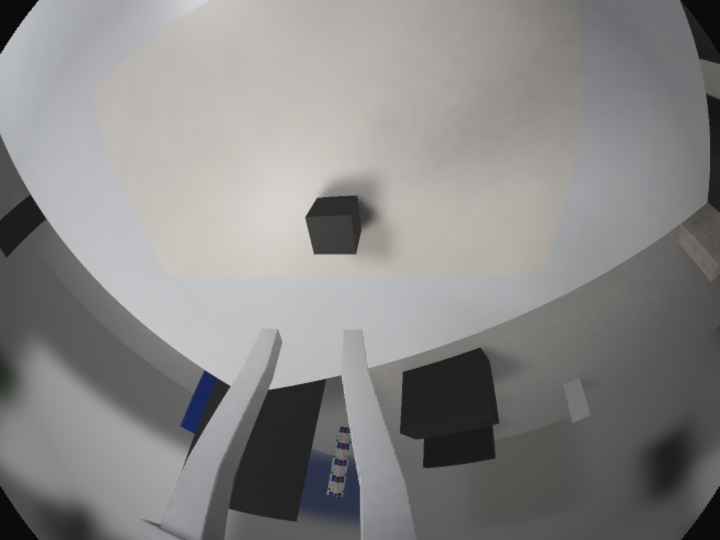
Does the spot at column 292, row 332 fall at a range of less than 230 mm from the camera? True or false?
False.

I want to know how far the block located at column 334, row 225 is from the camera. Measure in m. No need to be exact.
0.17 m.

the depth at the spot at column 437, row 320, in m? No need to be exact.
0.27 m.

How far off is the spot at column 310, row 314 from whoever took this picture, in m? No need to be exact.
0.28 m.

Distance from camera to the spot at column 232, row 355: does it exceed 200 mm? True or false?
True.

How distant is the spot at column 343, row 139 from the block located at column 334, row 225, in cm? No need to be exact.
6 cm.

